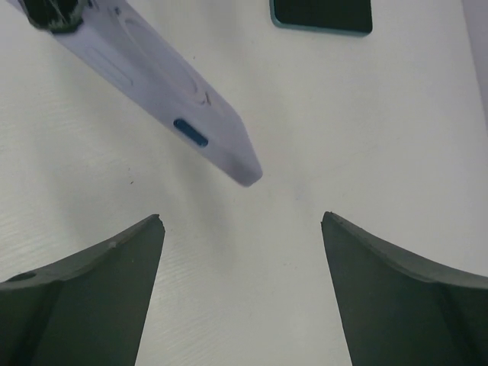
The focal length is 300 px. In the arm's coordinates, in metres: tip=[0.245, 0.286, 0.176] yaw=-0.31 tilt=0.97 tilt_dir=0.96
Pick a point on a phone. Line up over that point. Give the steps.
Phone: pixel (346, 17)
Going straight down, the gripper lands at: (181, 209)
Offset right in the picture ~ 0.206 m
Offset up in the picture ~ 0.237 m
Picture right, in the arm's axes = (cos(yaw), sin(yaw)) = (cos(-0.31), sin(-0.31)) = (0.952, -0.305)
Picture up, in the arm's axes = (-sin(yaw), cos(yaw)) = (0.305, 0.952)
Move = offset right * picture right + offset up * picture up = 0.206 * (0.952, -0.305) + 0.237 * (0.305, 0.952) = (0.268, 0.163) m
Goal = tip + move = (0.245, 0.286) + (0.268, 0.163) = (0.513, 0.449) m
Length of the move = sqrt(0.268**2 + 0.163**2) = 0.314 m
Lined up before moving (within 0.02 m)? 0.314 >= 0.02, so no
